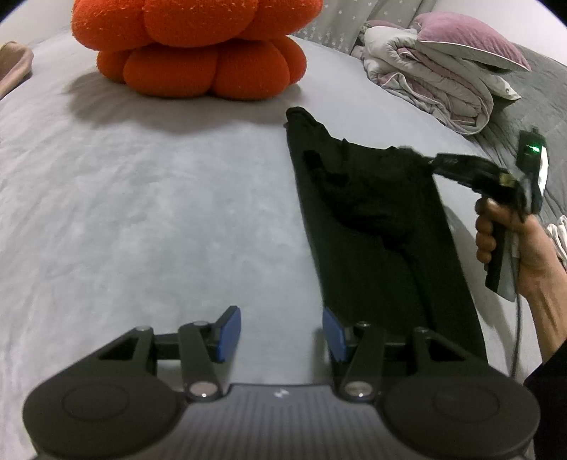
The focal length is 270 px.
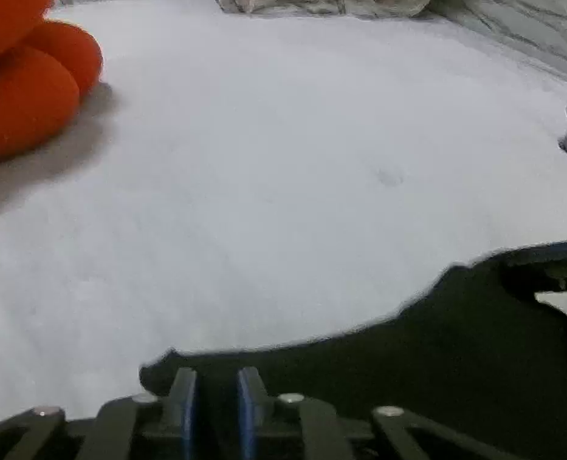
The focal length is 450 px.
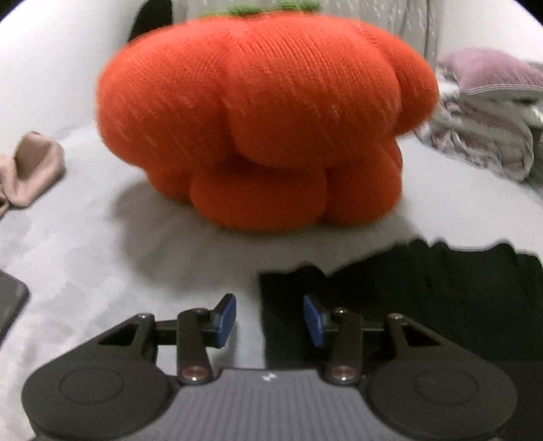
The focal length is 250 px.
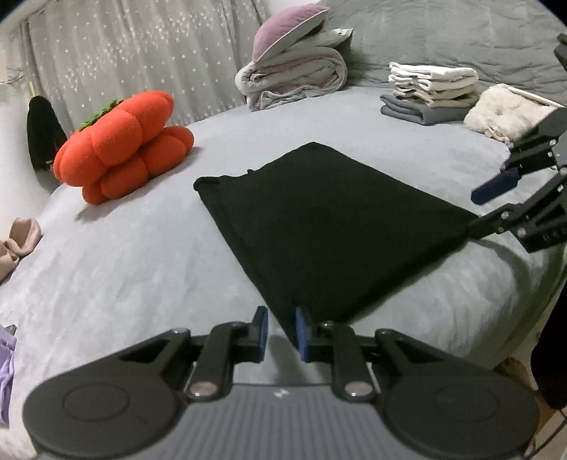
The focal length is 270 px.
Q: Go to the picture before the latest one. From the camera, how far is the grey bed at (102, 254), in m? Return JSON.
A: {"answer_m": 0.212}
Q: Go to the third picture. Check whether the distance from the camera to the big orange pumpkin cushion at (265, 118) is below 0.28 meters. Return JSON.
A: {"answer": true}
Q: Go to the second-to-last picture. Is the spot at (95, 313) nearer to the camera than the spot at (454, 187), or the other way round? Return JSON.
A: {"answer": "spot at (95, 313)"}
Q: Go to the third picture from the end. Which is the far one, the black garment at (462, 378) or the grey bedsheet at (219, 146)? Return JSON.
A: {"answer": "grey bedsheet"}
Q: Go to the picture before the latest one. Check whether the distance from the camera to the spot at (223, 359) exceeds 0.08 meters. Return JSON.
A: {"answer": true}
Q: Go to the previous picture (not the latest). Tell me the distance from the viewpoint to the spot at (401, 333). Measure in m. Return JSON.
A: {"answer_m": 0.081}
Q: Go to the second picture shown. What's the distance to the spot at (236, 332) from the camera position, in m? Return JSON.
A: {"answer_m": 0.230}
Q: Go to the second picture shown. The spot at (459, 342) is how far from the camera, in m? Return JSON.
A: {"answer_m": 0.212}
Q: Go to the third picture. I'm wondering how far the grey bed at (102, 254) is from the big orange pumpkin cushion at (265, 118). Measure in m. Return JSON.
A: {"answer_m": 0.203}
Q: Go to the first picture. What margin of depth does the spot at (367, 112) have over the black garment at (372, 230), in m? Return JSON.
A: {"answer_m": 0.256}
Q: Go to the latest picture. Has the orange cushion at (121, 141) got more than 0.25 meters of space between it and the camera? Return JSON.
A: {"answer": true}
